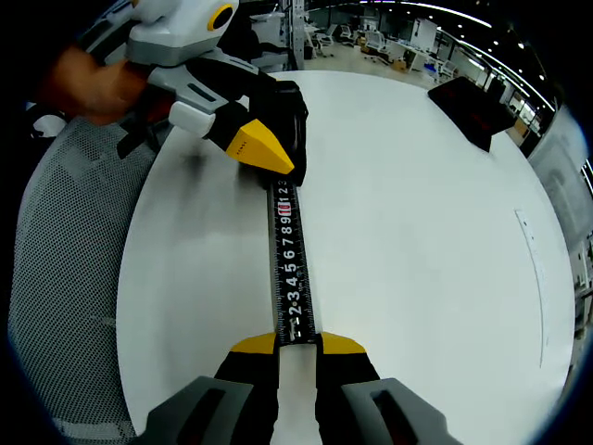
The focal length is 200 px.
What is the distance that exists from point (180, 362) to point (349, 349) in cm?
13.3

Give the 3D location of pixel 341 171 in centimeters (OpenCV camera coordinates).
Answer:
(4.4, -6.7, 19.4)

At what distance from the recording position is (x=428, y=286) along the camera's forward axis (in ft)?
0.452

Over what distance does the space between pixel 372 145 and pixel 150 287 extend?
292mm

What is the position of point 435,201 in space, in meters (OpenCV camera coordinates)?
(0.152, -0.038, 0.177)

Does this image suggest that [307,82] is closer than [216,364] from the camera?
No

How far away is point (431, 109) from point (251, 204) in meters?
0.426

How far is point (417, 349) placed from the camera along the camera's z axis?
0.378 feet

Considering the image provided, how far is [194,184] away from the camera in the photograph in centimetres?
19.3

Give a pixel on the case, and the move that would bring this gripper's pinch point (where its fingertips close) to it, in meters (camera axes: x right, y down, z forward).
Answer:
(278,106), offset (-0.021, -0.169, 0.010)

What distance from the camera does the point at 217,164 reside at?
0.673 feet

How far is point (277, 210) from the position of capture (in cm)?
15.3

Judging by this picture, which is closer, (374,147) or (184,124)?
(184,124)

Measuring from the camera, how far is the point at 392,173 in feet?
0.633

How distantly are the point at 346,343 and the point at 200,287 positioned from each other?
4.67 inches

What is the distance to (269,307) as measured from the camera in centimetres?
13.6

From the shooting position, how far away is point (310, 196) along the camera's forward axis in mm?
181

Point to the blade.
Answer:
(289,263)

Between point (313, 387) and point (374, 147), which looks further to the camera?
point (374, 147)
